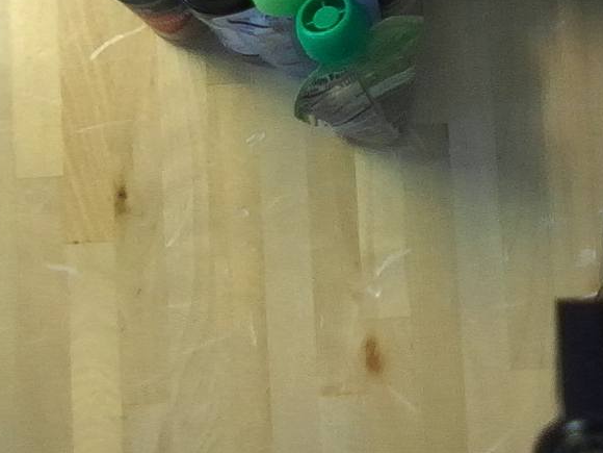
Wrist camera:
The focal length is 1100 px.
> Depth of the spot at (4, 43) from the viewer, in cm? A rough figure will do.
70 cm
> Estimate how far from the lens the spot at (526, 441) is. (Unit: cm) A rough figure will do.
62 cm
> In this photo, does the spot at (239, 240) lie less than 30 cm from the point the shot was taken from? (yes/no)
no
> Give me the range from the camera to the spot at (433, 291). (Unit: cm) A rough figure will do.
64 cm
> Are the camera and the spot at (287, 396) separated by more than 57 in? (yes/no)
no
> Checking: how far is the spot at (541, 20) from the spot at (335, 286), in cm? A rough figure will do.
20 cm
